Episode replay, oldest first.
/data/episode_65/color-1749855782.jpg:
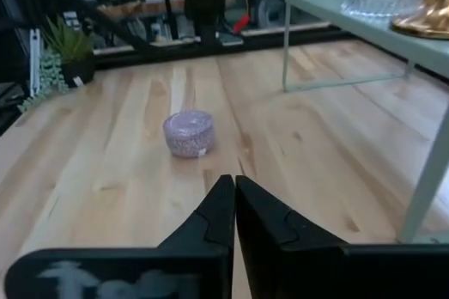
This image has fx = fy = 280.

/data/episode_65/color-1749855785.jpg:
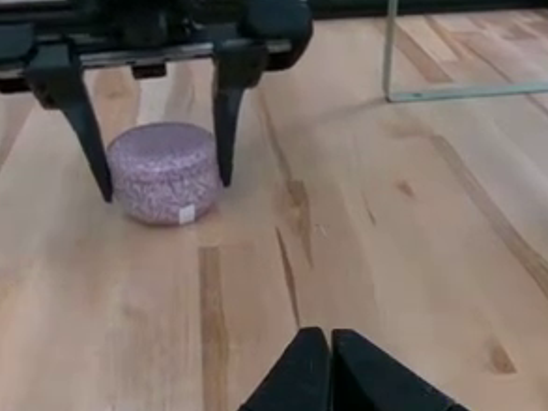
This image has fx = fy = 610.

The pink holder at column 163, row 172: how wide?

2.3 inches

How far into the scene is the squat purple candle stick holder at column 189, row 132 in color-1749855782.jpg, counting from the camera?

13.0 inches

